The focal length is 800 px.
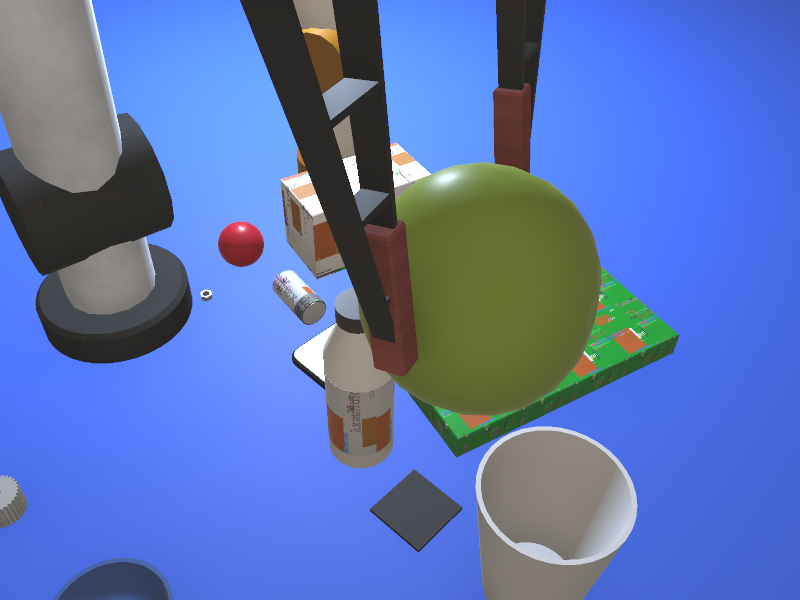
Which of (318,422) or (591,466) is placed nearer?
(591,466)

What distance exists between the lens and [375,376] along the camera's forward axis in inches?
20.89

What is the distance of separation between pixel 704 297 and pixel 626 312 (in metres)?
0.101

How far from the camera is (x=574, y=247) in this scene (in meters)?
0.186

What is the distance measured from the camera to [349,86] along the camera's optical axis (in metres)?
0.142

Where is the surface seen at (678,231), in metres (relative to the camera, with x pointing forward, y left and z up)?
(0.812, -0.284, 0.070)

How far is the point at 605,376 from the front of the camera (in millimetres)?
650

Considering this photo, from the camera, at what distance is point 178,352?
26.77 inches

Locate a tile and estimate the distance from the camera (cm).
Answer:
[416, 510], 57.0 cm

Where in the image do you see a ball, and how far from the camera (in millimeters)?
(241, 244), 732 millimeters

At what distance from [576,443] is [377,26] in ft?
1.285

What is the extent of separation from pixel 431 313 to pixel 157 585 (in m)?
0.410

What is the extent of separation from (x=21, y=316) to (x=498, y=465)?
0.462 meters

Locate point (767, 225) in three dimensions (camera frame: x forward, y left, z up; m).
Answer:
(0.822, -0.379, 0.077)

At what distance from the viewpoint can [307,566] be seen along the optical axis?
54.0cm

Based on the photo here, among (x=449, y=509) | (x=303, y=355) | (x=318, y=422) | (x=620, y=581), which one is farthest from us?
(x=303, y=355)

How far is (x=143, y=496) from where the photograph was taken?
1.894 ft

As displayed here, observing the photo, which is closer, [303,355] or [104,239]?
[104,239]

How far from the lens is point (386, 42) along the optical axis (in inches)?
43.62
